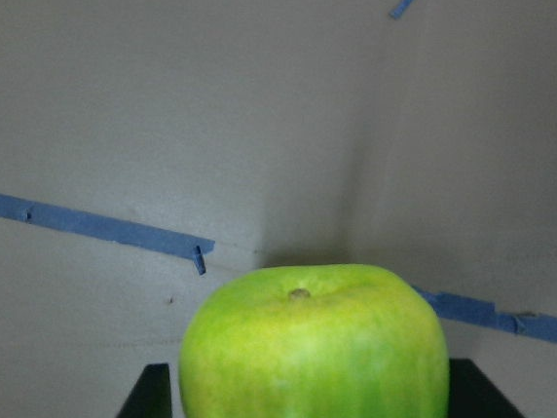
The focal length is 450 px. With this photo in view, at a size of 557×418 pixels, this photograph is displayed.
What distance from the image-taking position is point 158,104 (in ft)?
0.577

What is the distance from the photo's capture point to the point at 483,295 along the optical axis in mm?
171

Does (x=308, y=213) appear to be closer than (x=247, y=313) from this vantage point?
No

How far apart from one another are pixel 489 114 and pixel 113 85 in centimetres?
14.2

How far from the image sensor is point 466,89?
0.162 metres

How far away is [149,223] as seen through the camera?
18.3cm

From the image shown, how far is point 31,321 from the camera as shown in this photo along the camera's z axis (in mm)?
195

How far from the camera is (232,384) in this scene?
0.126 metres

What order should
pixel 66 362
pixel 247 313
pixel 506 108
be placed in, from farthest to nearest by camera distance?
1. pixel 66 362
2. pixel 506 108
3. pixel 247 313

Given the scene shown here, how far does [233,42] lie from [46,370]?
0.529 ft

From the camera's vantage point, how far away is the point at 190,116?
175 mm

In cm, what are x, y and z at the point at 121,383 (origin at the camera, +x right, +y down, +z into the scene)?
(-6.8, 7.5, 19.4)

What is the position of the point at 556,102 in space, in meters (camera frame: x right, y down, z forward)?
(0.097, -0.037, 0.159)

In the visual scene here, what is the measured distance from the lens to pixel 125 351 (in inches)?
7.55

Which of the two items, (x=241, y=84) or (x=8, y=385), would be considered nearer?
(x=241, y=84)

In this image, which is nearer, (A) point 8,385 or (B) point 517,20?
(B) point 517,20

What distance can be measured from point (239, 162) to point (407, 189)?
6.4 centimetres

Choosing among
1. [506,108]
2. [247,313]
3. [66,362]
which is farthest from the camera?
[66,362]

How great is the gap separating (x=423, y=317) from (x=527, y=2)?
113mm

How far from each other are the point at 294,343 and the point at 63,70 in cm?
13.9

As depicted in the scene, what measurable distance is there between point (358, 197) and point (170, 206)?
7.4 centimetres

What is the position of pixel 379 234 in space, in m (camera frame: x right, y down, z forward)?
(0.038, 0.010, 0.172)

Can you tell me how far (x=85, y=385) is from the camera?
0.645 feet
